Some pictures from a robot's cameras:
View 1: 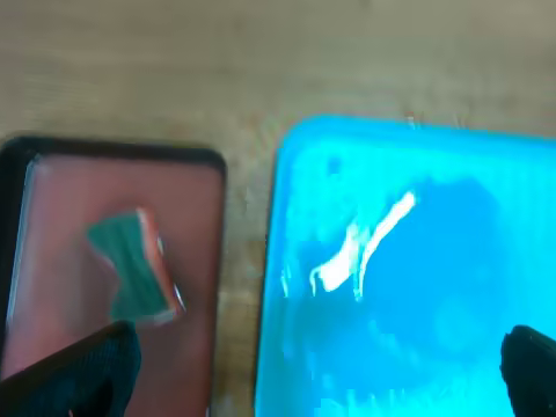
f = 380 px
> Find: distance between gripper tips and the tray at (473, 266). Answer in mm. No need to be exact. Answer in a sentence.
Right now, the tray at (473, 266) is 304mm from the gripper tips.
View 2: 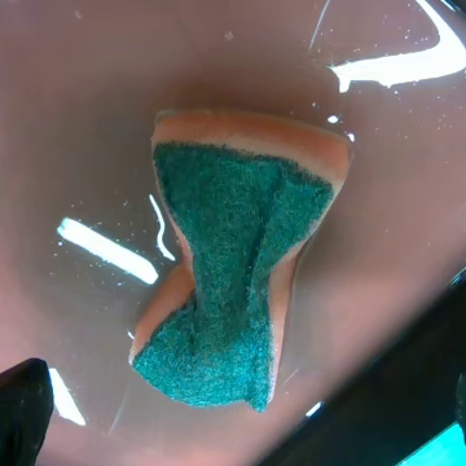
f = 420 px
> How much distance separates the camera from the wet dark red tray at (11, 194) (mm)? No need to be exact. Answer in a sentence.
From the lens, the wet dark red tray at (11, 194) is about 134mm away.
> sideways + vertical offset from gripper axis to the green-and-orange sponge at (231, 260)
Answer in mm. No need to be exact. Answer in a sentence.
The sideways and vertical offset from the gripper's axis to the green-and-orange sponge at (231, 260) is 6mm to the left and 16mm up.
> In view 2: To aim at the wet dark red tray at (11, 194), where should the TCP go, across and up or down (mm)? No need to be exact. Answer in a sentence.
For the TCP to aim directly at the wet dark red tray at (11, 194), the required in-plane correction is 78mm to the left and 25mm up.
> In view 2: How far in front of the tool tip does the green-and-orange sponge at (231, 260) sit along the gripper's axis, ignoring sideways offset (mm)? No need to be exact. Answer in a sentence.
Ignoring sideways offset, the green-and-orange sponge at (231, 260) is ahead of the fingertips along the approach axis by 27mm.
